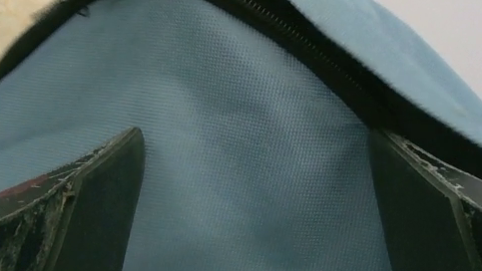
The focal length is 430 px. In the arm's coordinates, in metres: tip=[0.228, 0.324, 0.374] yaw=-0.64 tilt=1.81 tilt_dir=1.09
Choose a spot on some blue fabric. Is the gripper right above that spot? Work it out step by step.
Blue fabric: pixel (257, 234)
Spot straight below the gripper: (257, 138)
Gap right in the image ≈ 0.017 m
Gap up in the image ≈ -0.019 m
Image right, in the arm's axes = (cos(yaw), sin(yaw)) = (cos(-0.64), sin(-0.64)) = (0.802, -0.597)
Image up, in the arm's axes = (-sin(yaw), cos(yaw)) = (0.597, 0.802)
Move = gap right × image right + gap up × image up = 0.017 × (0.802, -0.597) + (-0.019) × (0.597, 0.802) = (0.002, -0.025) m
New position = tip + move = (0.228, 0.324) + (0.002, -0.025) = (0.230, 0.299) m
Length of the move = √(0.002² + (-0.025)²) = 0.025 m
Lined up (within 0.02 m)? 0.025 ≥ 0.02, so no
